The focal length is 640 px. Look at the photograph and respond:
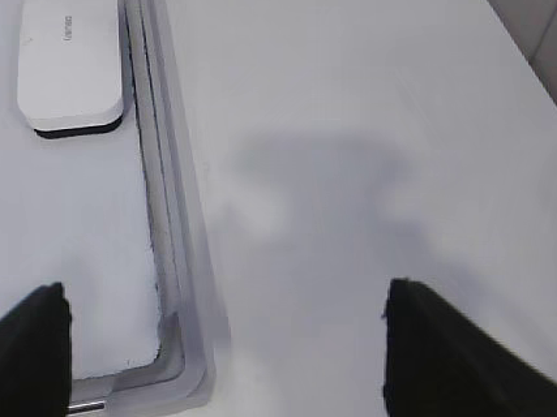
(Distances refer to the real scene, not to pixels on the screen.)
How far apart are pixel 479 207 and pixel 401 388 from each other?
0.924ft

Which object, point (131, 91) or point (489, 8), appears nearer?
point (131, 91)

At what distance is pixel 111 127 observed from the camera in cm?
38.2

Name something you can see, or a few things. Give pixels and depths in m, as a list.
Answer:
- eraser (69,56): 0.380 m

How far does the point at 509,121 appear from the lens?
0.417 m

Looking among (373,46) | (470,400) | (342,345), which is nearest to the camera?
(470,400)

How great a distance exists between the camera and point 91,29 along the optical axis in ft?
1.292

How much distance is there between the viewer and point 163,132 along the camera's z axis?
1.271ft

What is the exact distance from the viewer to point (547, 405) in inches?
3.21

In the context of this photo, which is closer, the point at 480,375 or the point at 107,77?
the point at 480,375

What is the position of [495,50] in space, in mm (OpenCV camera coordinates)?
(149, -110, 455)

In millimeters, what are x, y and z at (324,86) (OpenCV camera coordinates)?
(30, -82, 429)

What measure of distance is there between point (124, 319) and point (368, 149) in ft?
0.596

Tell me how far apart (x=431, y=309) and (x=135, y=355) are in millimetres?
225

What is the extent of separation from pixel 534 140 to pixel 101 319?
0.919 feet

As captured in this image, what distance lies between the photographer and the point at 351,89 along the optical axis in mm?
428

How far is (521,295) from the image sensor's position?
1.137 ft

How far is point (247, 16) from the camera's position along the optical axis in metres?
0.466
